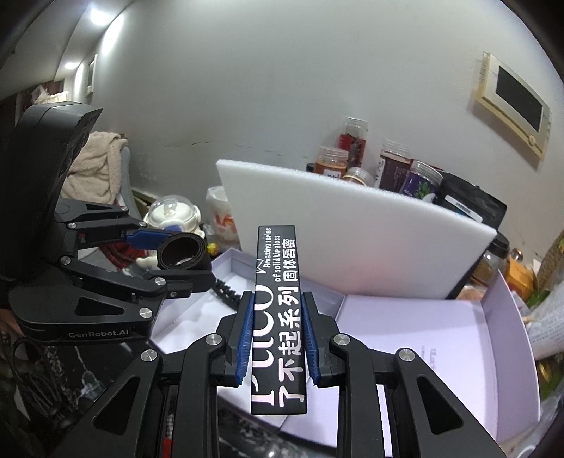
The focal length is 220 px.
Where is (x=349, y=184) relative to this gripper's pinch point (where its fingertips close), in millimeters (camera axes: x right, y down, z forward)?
(69, -91, 70)

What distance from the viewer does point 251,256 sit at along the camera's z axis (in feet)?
1.239

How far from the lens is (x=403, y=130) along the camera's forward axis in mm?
364

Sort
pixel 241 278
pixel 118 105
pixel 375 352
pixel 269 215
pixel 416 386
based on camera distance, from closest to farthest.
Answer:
pixel 416 386
pixel 375 352
pixel 269 215
pixel 241 278
pixel 118 105

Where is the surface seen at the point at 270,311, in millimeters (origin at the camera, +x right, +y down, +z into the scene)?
(-4, 36, 106)

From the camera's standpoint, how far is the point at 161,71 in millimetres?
592

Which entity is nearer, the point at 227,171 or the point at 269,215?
the point at 227,171

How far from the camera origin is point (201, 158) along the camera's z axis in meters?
0.676

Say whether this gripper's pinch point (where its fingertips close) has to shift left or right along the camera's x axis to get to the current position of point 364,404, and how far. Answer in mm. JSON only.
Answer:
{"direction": "right", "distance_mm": 24}

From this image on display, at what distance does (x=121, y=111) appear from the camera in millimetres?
836

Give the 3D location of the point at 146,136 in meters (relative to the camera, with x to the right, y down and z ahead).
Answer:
(-0.611, -0.484, 0.789)

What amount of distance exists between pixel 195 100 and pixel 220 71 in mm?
145

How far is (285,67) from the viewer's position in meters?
0.417

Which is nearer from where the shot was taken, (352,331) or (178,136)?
(352,331)

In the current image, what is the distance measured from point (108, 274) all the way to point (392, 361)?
0.472 ft

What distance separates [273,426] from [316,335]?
0.160 metres

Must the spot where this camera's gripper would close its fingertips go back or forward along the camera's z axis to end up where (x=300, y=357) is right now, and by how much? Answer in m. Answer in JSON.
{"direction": "back", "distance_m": 0.040}

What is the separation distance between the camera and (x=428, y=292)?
0.248m

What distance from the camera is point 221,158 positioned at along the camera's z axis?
63.5cm

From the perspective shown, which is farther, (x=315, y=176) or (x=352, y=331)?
(x=352, y=331)

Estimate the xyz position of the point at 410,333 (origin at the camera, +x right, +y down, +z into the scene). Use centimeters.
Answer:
(16.1, 11.3, 21.1)

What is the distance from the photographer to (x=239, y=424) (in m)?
0.187

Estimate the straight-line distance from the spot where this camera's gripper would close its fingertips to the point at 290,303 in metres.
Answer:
0.021

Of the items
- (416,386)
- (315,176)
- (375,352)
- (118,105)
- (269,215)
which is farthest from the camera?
(118,105)

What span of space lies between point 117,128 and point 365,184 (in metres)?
1.380

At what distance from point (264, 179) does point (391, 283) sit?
21.7 centimetres

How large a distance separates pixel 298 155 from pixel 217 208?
24.6 cm
